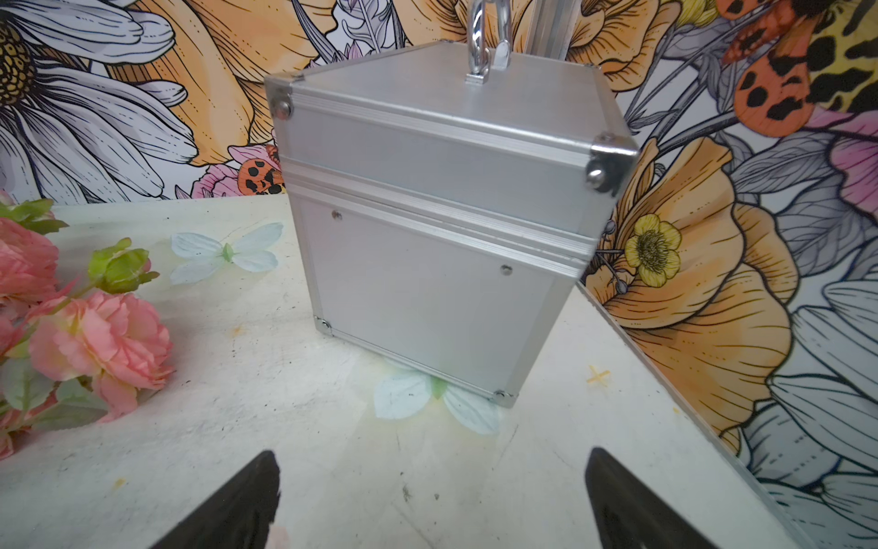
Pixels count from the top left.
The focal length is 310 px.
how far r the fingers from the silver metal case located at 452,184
Roughly 3.9 inches

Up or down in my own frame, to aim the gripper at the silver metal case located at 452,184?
Up

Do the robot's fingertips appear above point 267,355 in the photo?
No

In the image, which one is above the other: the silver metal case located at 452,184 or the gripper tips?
The silver metal case located at 452,184

